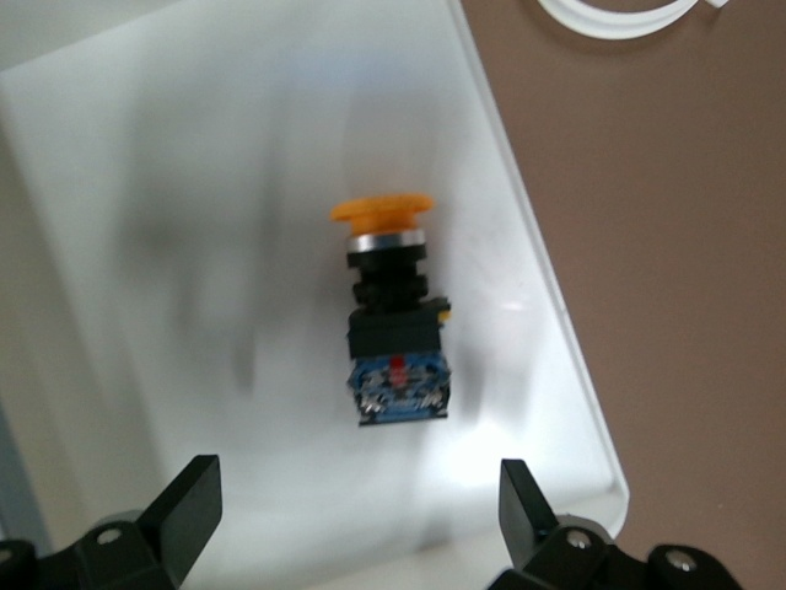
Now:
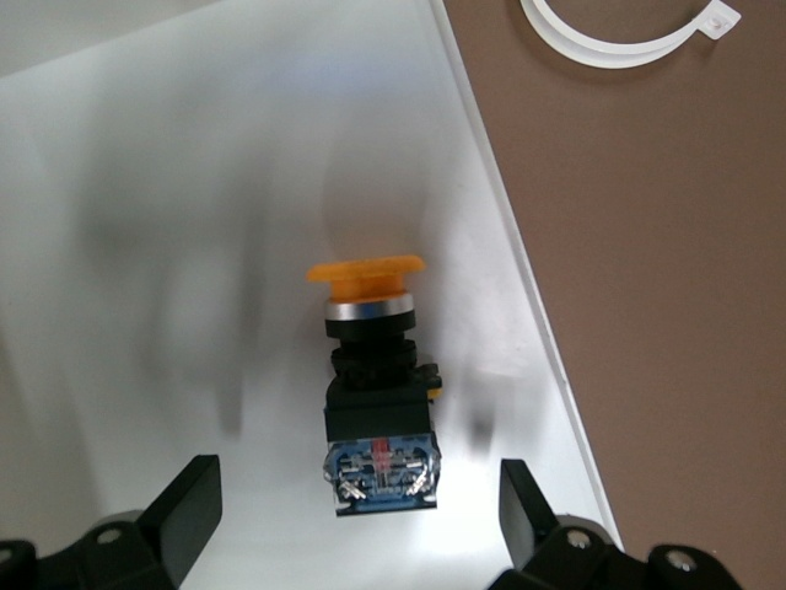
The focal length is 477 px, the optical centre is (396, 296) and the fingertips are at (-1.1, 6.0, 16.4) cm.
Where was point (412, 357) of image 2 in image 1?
[423, 285]
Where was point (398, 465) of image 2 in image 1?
[413, 379]
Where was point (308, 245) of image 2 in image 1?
[328, 194]
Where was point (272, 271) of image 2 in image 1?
[296, 218]
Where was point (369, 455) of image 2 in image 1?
[387, 371]
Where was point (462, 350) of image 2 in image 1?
[469, 286]
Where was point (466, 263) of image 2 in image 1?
[472, 207]
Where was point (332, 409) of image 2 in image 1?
[355, 330]
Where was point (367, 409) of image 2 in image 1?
[385, 330]
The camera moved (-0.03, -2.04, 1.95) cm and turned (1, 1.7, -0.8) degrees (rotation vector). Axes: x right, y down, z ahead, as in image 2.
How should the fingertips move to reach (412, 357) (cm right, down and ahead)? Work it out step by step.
Match in image 1: (423, 285)
Lens distortion: small
Corrected for the turn = (423, 285) rotated by (-1, -1.7, 0.8) degrees = (409, 294)
Disparity in y = 294 - 357 = -63 px
Pixels from centre = 294 - 296 = -2 px
Depth = (focal length * move down - pixels from centre * move ahead) / disparity = (477 * (-2.04) - (-2) * 1.95) / (-63) = (-973.08 - (-3.9)) / (-63) = -969.18 / (-63) = 15.4 cm
Right of the camera = (x - centre x) * depth / focal length = (412 - 396) * 15.4 / 477 = 0.5 cm
Down from the camera = (y - centre y) * depth / focal length = (357 - 296) * 15.4 / 477 = 2.0 cm
From the fingertips = (right, down, depth) - fingertips = (0.5, 2.0, 15.4) - (-1.1, 6.0, 16.4) = (1.6, -4.0, -1.0) cm
Between the fingers? no
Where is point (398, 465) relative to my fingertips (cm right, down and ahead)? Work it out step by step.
Match in image 1: (413, 379)
Lens distortion: small
Corrected for the turn = (413, 379) rotated by (-1, -1.7, 0.8) degrees = (398, 388)
Disparity in y = 388 - 465 = -77 px
Pixels from centre = 388 - 296 = 92 px
Depth = (focal length * move down - pixels from centre * move ahead) / disparity = (477 * (-2.04) - 92 * 1.95) / (-77) = (-973.08 - 179.4) / (-77) = -1152.48 / (-77) = 15.0 cm
Right of the camera = (x - centre x) * depth / focal length = (398 - 396) * 15.0 / 477 = 0.1 cm
Down from the camera = (y - centre y) * depth / focal length = (465 - 296) * 15.0 / 477 = 5.3 cm
From the fingertips = (right, down, depth) - fingertips = (0.1, 5.3, 15.0) - (-1.1, 6.0, 16.4) = (1.2, -0.7, -1.4) cm
Between the fingers? yes
